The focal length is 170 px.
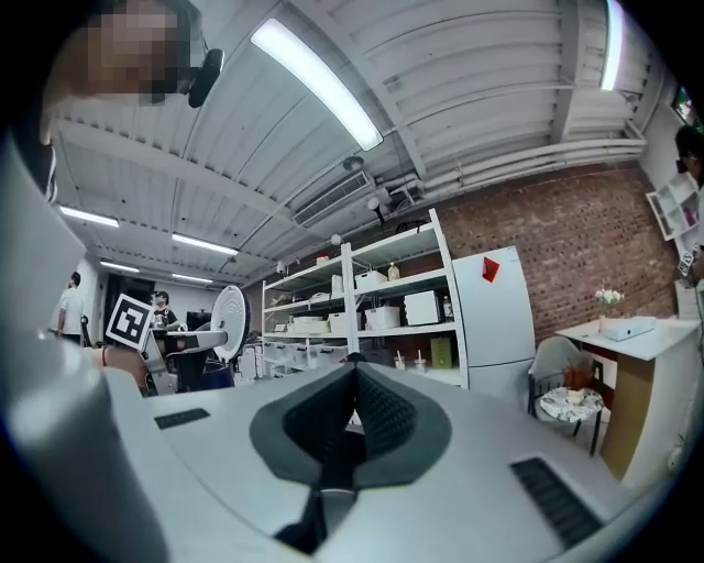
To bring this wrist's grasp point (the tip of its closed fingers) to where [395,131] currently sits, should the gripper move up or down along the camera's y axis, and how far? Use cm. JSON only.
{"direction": "up", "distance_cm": 156.3}

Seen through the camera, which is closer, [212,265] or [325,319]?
[325,319]

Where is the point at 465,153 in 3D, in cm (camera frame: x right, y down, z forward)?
(131.9, -156.4, 148.3)

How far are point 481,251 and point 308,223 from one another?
2.303 m

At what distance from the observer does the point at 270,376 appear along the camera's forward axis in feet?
7.875

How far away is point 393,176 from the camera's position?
190.8 cm

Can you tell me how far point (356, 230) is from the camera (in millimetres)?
2439

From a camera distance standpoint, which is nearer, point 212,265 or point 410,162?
point 410,162

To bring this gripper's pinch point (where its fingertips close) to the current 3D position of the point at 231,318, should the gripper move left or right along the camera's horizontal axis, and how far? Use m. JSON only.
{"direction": "left", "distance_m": 0.445}

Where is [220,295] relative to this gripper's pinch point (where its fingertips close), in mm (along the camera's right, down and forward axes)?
(-532, -4, 445)

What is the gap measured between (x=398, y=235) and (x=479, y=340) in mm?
1091

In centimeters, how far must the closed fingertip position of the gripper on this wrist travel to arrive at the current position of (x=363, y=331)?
150.8

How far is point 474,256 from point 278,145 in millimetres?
2109

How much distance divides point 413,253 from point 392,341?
1.099m

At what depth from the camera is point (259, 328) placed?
3936 millimetres

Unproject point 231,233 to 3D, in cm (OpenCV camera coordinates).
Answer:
(-237.3, -93.7, 265.8)

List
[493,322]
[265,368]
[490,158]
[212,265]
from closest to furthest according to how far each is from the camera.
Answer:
1. [493,322]
2. [490,158]
3. [265,368]
4. [212,265]

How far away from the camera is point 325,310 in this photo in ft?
8.715

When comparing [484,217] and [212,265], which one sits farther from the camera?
[212,265]

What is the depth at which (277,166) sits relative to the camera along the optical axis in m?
1.584

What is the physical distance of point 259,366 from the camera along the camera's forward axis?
2785 mm

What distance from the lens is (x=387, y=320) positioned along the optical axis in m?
1.584

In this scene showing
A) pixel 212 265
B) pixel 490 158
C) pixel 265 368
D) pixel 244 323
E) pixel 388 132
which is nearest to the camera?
pixel 244 323

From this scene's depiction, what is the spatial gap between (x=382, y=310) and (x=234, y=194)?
2.230 m

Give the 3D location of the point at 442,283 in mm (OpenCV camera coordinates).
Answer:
(854, 3, 1538)

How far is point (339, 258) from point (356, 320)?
2.326ft

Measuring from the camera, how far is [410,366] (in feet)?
4.803
